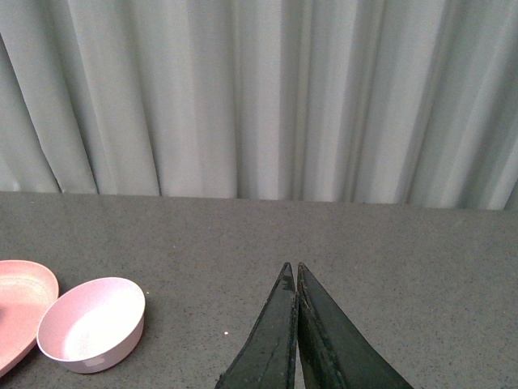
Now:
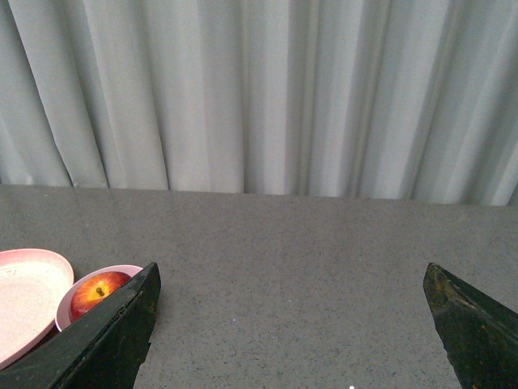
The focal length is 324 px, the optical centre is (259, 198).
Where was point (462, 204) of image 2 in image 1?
[459, 208]
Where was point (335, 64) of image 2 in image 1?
[329, 66]
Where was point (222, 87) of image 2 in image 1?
[214, 90]
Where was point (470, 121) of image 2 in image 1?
[467, 124]
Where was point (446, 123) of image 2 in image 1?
[442, 126]
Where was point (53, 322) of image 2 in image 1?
[35, 339]
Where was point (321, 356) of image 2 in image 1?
hidden
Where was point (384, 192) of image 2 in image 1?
[380, 196]
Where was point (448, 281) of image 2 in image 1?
on the gripper
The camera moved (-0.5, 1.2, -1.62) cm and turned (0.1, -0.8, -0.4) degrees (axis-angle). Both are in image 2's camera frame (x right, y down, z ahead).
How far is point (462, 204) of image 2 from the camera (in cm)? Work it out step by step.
Same point in image 1: (459, 208)
Lens distortion: small
With the camera's turn undone = (459, 208) rotated by (-0.1, 0.8, 0.4) degrees = (465, 210)
Disparity in y = 210 − 204 = 6 px, too small to triangulate
Depth by eye ≈ 70.8 cm
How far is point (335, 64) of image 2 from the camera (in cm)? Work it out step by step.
Same point in image 1: (329, 66)
Lens distortion: small
With the camera's turn undone = (329, 66) rotated by (-0.1, 0.8, 0.4) degrees = (335, 67)
Disparity in y = 67 − 64 = 3 px, too small to triangulate
Depth by eye ≈ 61.3 cm
